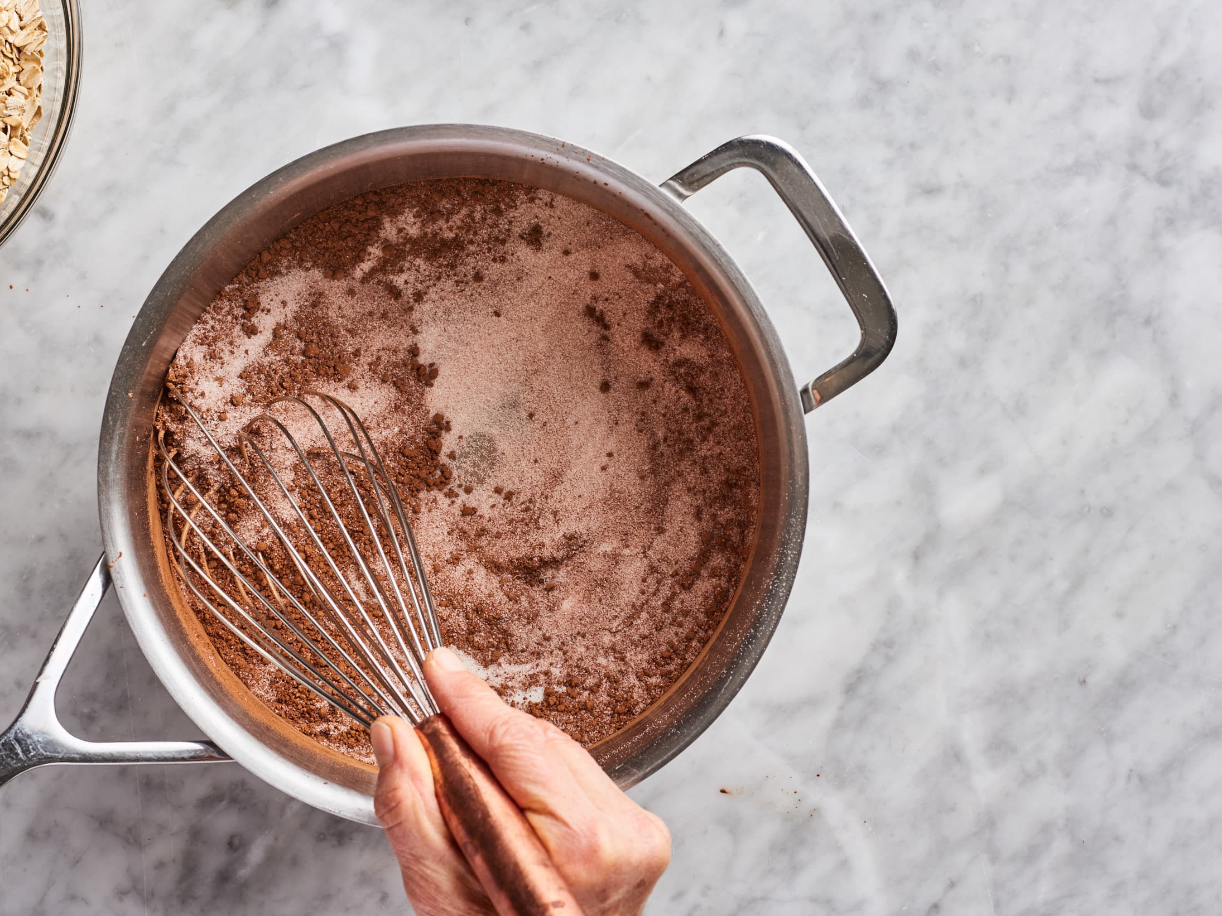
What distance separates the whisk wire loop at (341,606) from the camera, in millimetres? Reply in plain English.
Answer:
From the viewpoint of this photo, the whisk wire loop at (341,606) is 452 millimetres away.
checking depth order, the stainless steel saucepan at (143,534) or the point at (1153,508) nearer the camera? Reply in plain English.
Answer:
Of the stainless steel saucepan at (143,534) and the point at (1153,508), the shallower in depth is the stainless steel saucepan at (143,534).
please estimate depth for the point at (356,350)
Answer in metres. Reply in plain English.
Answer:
The point at (356,350) is at a depth of 0.449 metres.
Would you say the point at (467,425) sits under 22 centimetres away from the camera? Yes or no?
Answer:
No
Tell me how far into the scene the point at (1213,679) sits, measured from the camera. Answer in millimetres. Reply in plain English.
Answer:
Seen from the camera, the point at (1213,679) lies at a depth of 509 millimetres.
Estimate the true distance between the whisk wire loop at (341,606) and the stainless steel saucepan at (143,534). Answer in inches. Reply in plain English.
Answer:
The distance of the whisk wire loop at (341,606) from the stainless steel saucepan at (143,534) is about 2.9 inches.
